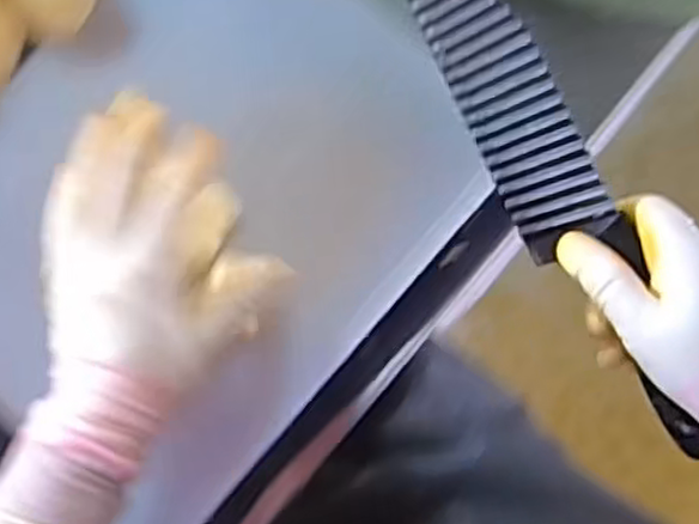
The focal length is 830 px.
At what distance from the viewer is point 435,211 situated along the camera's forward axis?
495 millimetres

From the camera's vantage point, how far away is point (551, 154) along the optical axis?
0.403 m

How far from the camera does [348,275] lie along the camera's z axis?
19.53 inches

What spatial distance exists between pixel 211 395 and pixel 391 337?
11.4 cm

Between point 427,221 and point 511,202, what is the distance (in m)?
0.078

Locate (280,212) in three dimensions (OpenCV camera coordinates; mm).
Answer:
(-42, -31, 499)

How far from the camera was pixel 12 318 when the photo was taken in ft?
1.592

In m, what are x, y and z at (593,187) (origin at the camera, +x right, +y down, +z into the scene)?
(0.114, -0.036, 0.398)

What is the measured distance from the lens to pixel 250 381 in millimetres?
490

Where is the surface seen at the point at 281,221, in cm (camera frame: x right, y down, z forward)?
(-4.2, -2.5, 49.9)

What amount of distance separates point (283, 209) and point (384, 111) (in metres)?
0.085

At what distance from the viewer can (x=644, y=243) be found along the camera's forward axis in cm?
39.0

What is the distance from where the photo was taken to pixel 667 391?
0.383 meters

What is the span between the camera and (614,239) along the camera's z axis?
397 mm

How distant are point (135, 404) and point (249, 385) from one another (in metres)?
0.128

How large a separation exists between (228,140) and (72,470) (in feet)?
0.741

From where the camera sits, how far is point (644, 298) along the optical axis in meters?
0.381
